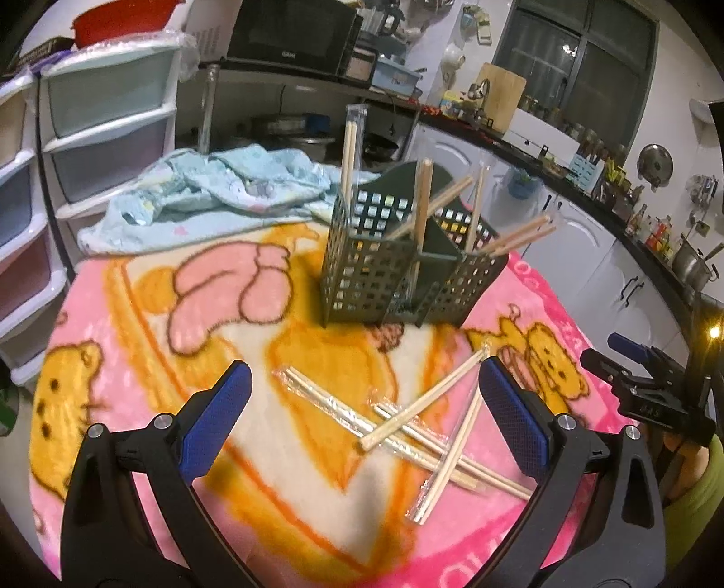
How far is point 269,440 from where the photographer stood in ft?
0.580

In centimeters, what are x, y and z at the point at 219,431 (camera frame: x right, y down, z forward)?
(-4.9, 5.0, 7.9)

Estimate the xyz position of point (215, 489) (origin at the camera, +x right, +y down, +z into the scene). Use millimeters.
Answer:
(-100, 138, 134)

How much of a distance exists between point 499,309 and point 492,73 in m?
1.862

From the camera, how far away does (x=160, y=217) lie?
0.304 meters

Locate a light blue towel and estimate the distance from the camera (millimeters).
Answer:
(212, 190), 344 millimeters

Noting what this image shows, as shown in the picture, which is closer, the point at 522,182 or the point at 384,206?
the point at 384,206

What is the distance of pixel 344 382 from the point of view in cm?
23.4

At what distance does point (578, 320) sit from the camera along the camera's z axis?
111.7 cm

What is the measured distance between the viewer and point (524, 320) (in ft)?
1.247

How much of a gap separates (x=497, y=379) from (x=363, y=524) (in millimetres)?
152

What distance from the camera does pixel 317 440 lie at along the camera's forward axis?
18.8 centimetres

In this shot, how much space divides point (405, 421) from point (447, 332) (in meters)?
0.137

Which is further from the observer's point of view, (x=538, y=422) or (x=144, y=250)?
(x=144, y=250)

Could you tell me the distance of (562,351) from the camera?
352 mm

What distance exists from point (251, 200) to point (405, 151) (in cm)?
127.4

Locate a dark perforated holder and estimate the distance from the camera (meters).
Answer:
(402,267), 0.245 meters

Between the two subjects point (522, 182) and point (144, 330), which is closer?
point (144, 330)

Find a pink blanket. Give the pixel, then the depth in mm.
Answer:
(135, 281), 237 mm

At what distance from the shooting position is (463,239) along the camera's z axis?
0.327 meters
